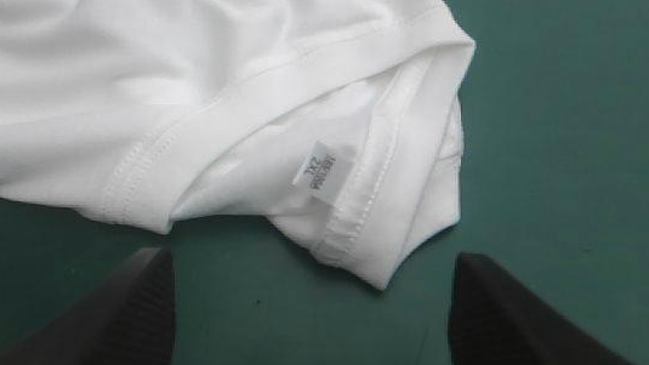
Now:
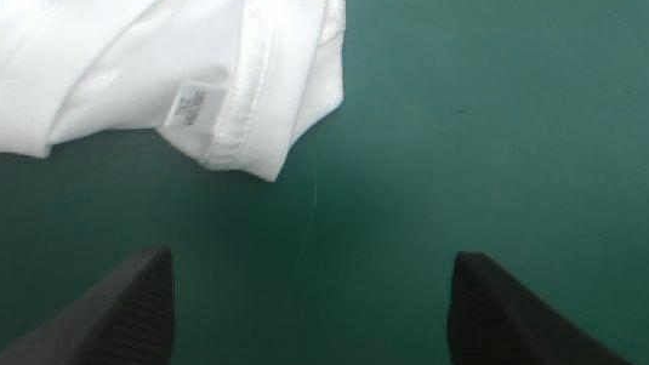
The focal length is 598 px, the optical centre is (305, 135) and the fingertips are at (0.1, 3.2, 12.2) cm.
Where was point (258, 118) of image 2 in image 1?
[379, 202]
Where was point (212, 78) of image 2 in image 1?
[341, 152]
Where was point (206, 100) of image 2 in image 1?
[333, 167]
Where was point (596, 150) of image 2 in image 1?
out of view
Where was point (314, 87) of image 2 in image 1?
[431, 200]
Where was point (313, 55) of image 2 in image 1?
[432, 165]
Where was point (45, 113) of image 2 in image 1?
[177, 184]
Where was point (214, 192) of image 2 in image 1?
[319, 295]
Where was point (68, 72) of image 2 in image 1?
[206, 152]
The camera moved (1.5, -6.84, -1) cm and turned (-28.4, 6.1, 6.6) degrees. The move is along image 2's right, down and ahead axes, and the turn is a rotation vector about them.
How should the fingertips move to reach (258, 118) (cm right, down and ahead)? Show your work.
In image 1: (379, 202)
Lens distortion: small
With the camera's turn undone = (379, 202) rotated by (28.4, -6.1, -6.6) degrees = (306, -112)
Disparity in y = -112 - 118 = -230 px
Pixels from centre = -112 - 135 = -247 px
Depth = (focal length * move down - pixels from centre * move ahead) / disparity = (598 * (-6.84) - (-247) * (-1)) / (-230) = (-4090.32 - 247) / (-230) = -4337.32 / (-230) = 18.9 cm
Right of the camera = (x - centre x) * depth / focal length = (258 - 305) * 18.9 / 598 = -1.5 cm
Down from the camera = (y - centre y) * depth / focal length = (118 - 135) * 18.9 / 598 = -0.5 cm
Offset = (right, down, depth) - fingertips = (-1.5, -0.5, 18.9) - (0.1, 3.2, 12.2) = (-1.6, -3.7, 6.7) cm
Between the fingers? no
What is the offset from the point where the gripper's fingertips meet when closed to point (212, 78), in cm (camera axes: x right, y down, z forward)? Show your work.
In image 1: (341, 152)
Lens distortion: small
With the camera's turn undone = (341, 152) rotated by (28.4, -6.1, -6.6) degrees = (260, -167)
Disparity in y = -167 - 78 = -245 px
Pixels from centre = -167 - 135 = -302 px
Depth = (focal length * move down - pixels from centre * move ahead) / disparity = (598 * (-6.84) - (-302) * (-1)) / (-245) = (-4090.32 - 302) / (-245) = -4392.32 / (-245) = 17.9 cm
Right of the camera = (x - centre x) * depth / focal length = (212 - 305) * 17.9 / 598 = -2.8 cm
Down from the camera = (y - centre y) * depth / focal length = (78 - 135) * 17.9 / 598 = -1.7 cm
Offset = (right, down, depth) - fingertips = (-2.8, -1.7, 17.9) - (0.1, 3.2, 12.2) = (-2.9, -4.9, 5.7) cm
Between the fingers? no
